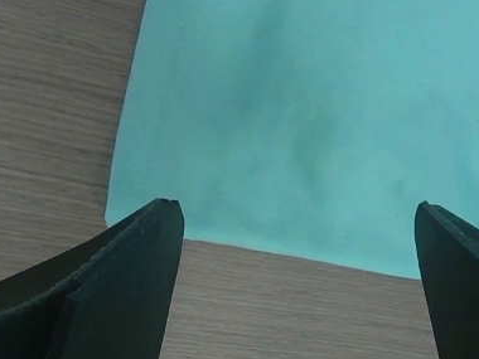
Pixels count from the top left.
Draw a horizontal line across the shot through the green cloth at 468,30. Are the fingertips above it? no
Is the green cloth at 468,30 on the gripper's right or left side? right
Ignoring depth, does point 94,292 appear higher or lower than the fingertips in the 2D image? lower
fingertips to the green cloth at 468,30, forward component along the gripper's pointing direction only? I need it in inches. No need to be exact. 5
